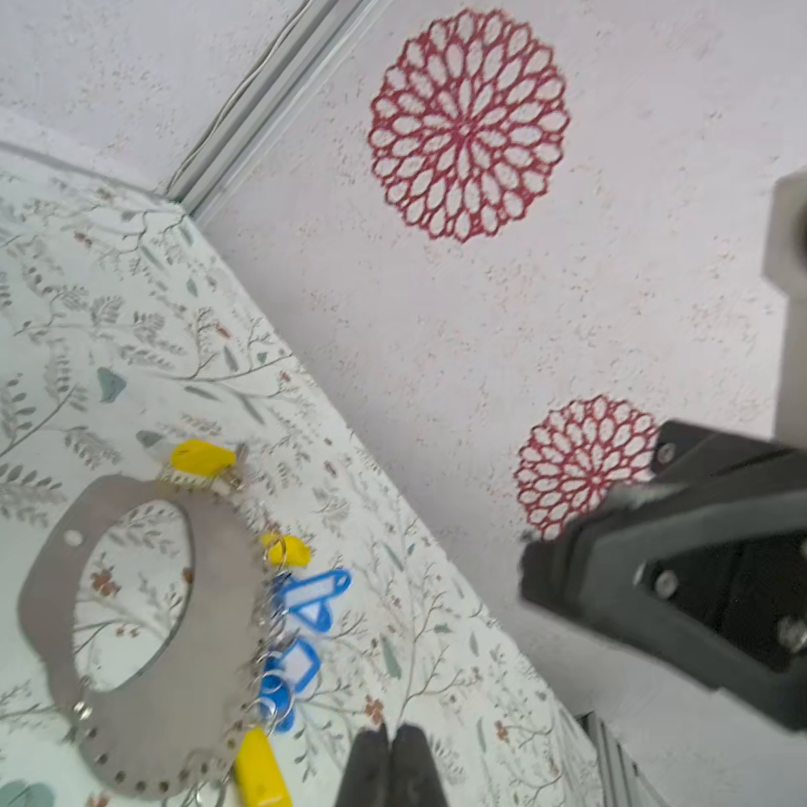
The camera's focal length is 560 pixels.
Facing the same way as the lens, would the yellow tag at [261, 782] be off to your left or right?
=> left
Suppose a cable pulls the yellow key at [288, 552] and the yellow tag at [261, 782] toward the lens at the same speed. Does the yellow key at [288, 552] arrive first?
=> no
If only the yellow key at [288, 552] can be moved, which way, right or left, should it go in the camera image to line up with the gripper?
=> right
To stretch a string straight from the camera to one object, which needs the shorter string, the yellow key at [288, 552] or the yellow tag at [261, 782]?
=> the yellow tag
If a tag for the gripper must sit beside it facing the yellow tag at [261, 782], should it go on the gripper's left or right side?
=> left
